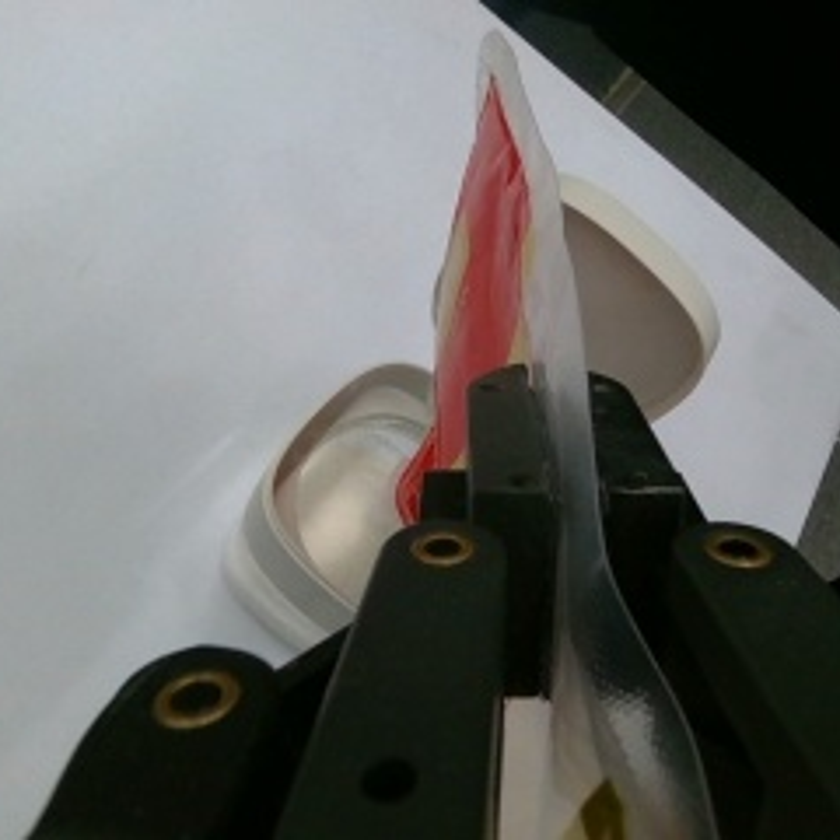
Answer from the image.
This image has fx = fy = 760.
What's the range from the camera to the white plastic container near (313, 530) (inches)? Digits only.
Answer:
9.1
